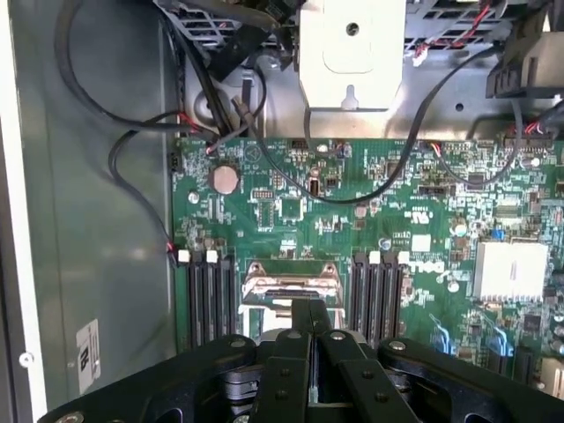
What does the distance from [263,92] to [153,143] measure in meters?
0.089

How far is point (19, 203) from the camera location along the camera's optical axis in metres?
0.111

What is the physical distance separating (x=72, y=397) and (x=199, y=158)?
165 mm

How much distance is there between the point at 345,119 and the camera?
0.261m

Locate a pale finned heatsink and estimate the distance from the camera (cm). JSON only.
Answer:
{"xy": [509, 269], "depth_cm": 24.8}

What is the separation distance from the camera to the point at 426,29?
0.208m

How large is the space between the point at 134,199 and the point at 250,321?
5.08 inches

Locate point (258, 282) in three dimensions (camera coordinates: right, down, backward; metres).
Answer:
(-0.017, 0.051, -0.264)

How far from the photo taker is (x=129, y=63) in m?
0.197

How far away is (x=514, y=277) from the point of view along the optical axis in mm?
249

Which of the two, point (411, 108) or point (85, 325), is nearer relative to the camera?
point (85, 325)

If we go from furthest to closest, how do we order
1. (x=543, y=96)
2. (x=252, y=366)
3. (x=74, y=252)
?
(x=543, y=96) → (x=74, y=252) → (x=252, y=366)

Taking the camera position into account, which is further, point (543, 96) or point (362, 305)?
point (362, 305)

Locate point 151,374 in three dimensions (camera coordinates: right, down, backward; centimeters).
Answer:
(-3.3, 4.1, -8.8)

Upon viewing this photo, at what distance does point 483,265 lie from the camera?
0.247 meters

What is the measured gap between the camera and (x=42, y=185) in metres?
0.130

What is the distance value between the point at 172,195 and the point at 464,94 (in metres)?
0.231

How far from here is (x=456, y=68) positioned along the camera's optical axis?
231 millimetres
